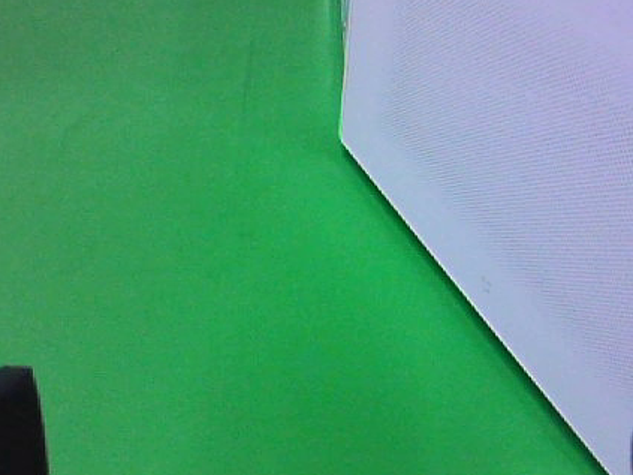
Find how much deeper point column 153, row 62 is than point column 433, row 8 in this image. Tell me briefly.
About 23.9 cm.

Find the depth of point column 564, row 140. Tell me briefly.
The camera is 32.6 cm from point column 564, row 140.

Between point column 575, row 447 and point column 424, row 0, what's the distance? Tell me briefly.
The distance is about 25.4 cm.

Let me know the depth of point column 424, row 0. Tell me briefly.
I'd estimate 39.1 cm.

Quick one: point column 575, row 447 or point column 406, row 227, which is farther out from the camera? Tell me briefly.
The more distant is point column 406, row 227.

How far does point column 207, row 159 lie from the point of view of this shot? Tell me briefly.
Point column 207, row 159 sits about 54.6 cm away.

